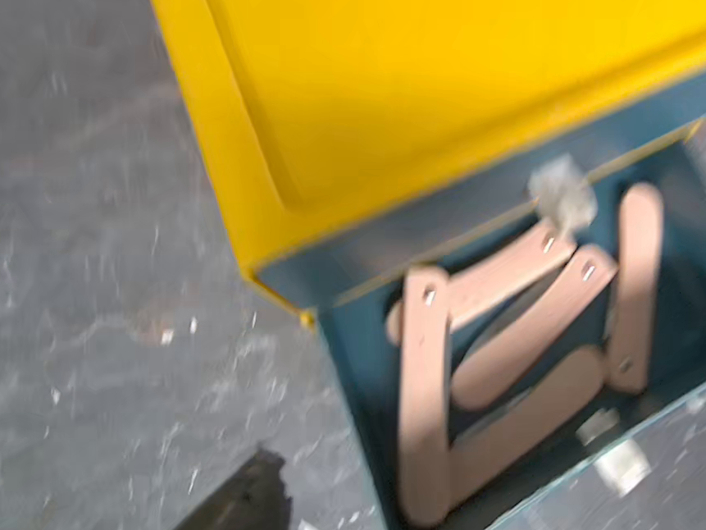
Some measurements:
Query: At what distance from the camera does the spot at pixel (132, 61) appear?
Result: 41.8 cm.
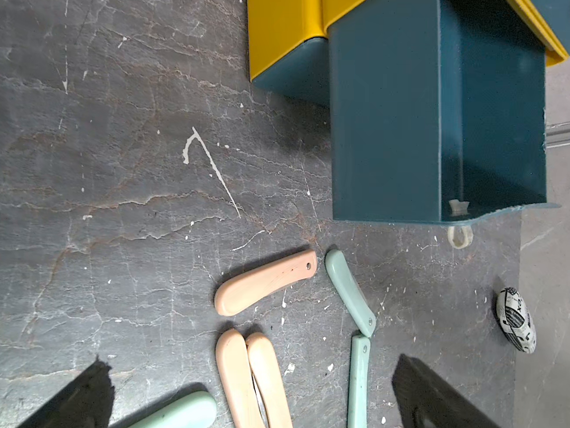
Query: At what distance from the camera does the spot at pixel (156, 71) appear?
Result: 18.4 cm.
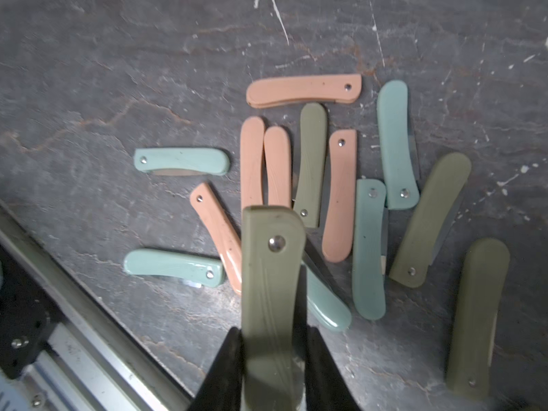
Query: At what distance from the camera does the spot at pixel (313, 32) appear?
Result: 21.3 cm.
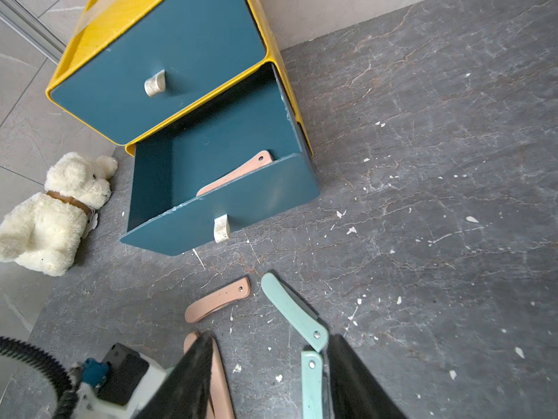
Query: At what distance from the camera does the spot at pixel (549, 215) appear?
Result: 21.5 cm.
